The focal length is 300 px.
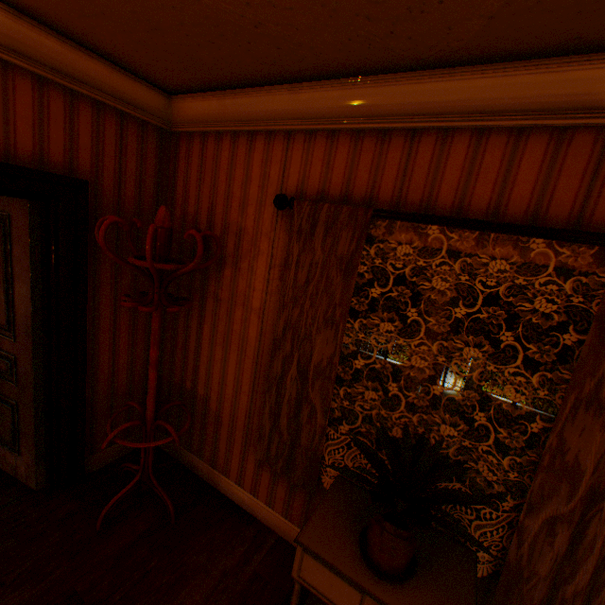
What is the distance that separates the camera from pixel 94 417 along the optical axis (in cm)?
257

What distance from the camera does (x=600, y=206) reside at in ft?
4.26

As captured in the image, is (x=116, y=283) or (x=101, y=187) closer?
(x=101, y=187)

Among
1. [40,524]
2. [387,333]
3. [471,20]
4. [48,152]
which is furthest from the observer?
[387,333]

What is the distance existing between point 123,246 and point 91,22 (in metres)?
1.36

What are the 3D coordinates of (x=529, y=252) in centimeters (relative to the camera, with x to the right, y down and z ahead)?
(108, -24, 144)

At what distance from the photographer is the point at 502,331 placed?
3241 centimetres

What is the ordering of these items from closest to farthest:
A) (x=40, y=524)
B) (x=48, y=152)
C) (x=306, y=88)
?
1. (x=306, y=88)
2. (x=48, y=152)
3. (x=40, y=524)

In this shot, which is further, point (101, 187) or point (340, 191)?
point (101, 187)

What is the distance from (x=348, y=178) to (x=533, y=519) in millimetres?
2008

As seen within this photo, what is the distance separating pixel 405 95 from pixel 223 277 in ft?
5.55

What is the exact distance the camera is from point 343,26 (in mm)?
1283

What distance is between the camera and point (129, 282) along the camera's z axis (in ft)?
8.36

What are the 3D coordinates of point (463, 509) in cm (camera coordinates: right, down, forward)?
(147, 189, 277)

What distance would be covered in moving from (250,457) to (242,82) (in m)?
2.74

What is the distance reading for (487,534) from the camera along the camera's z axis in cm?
180

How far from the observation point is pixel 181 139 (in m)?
2.50

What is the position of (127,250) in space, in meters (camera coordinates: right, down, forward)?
(-1.43, -0.43, 2.46)

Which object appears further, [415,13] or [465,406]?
[465,406]

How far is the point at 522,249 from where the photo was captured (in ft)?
4.75

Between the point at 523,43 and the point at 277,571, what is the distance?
3.26m

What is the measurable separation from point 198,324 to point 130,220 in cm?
96

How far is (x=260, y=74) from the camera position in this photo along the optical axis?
5.90 feet
